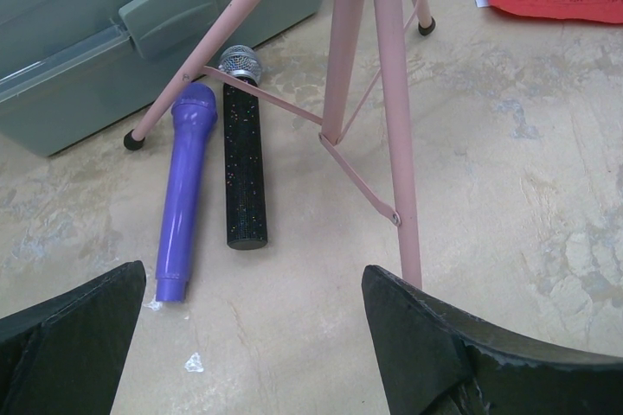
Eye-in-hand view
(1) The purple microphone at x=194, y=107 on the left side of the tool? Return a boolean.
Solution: true
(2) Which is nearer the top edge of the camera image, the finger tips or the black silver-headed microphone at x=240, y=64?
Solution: the black silver-headed microphone at x=240, y=64
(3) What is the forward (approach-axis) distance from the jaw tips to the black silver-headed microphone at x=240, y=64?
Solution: approximately 30.9 centimeters
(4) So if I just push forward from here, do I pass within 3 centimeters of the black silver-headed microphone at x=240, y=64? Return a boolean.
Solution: false
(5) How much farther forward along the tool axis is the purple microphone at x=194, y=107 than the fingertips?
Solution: approximately 26.0 centimeters
